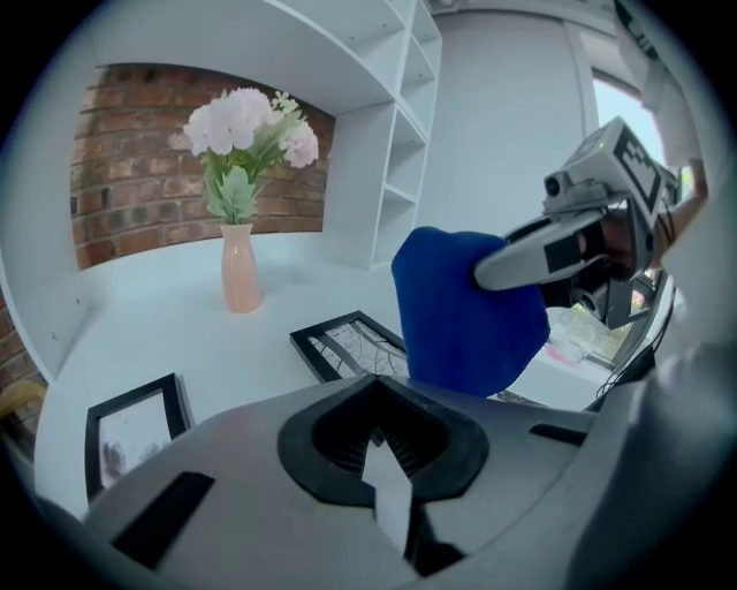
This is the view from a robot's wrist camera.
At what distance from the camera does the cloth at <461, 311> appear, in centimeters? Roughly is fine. 12
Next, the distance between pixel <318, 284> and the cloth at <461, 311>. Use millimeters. 315
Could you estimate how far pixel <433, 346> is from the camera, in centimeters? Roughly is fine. 12
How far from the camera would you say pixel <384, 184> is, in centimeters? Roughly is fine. 43
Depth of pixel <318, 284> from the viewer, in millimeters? 370
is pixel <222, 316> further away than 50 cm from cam no
